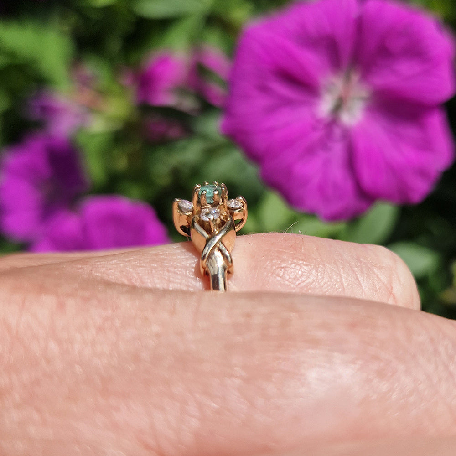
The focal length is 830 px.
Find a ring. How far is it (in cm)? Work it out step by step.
Position in the image: (211, 228)
Edge pixels: (205, 182), (220, 290)
Size in the image = √((220 - 205)² + (290 - 182)²) = 109 px
Actual size ≈ 1.7 cm
Depth = focal length × actual size / size in the image = 830 × 1.7 / 109 = 12.9 cm
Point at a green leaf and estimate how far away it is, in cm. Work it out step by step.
Position in the image: (372, 225)
Edge pixels: (343, 240), (399, 210)
Size in the image = √((399 - 343)² + (240 - 210)²) = 64 px
Actual size ≈ 1.3 cm
Depth = focal length × actual size / size in the image = 830 × 1.3 / 64 = 16.9 cm
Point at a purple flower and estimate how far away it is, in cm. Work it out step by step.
Position in the image: (103, 226)
Edge pixels: (32, 246), (159, 221)
Size in the image = √((159 - 32)² + (246 - 221)²) = 129 px
Actual size ≈ 2.7 cm
Depth = focal length × actual size / size in the image = 830 × 2.7 / 129 = 17.4 cm
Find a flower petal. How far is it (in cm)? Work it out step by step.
Position in the image: (319, 175)
Edge pixels: (286, 150), (365, 209)
Size in the image = √((365 - 286)² + (209 - 150)²) = 99 px
Actual size ≈ 1.8 cm
Depth = focal length × actual size / size in the image = 830 × 1.8 / 99 = 15.1 cm
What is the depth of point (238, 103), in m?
0.15
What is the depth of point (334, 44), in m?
0.16
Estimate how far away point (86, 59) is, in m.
0.21
